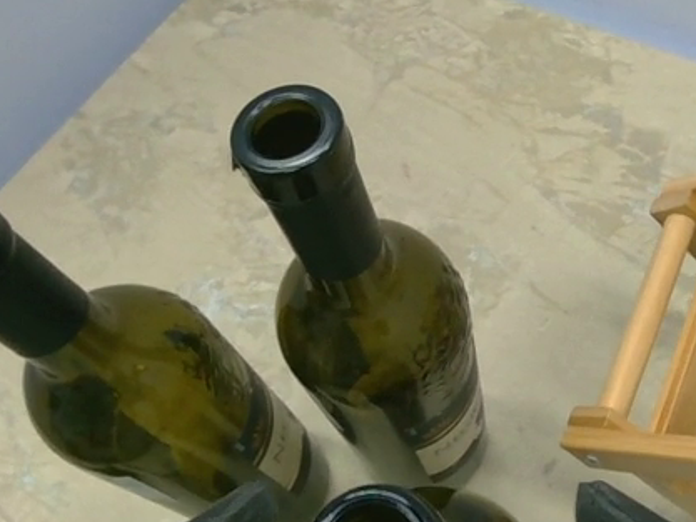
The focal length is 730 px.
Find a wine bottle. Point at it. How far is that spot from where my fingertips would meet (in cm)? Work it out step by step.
Where the fingertips would meet: pixel (425, 491), depth ≈ 14.6 cm
Wine bottle: pixel (373, 299), depth ≈ 24.2 cm
Forward = object depth - fingertip depth = 24.2 - 14.6 = 9.6 cm
Right of the fingertips ≈ -1.9 cm
Down from the fingertips ≈ -4.0 cm
Straight-line distance = √(forward² + right² + down²) = √(9.6² + (-1.9)² + (-4.0)²) = 10.6 cm
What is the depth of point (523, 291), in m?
0.482
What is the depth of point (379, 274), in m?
0.237
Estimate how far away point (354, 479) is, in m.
0.436
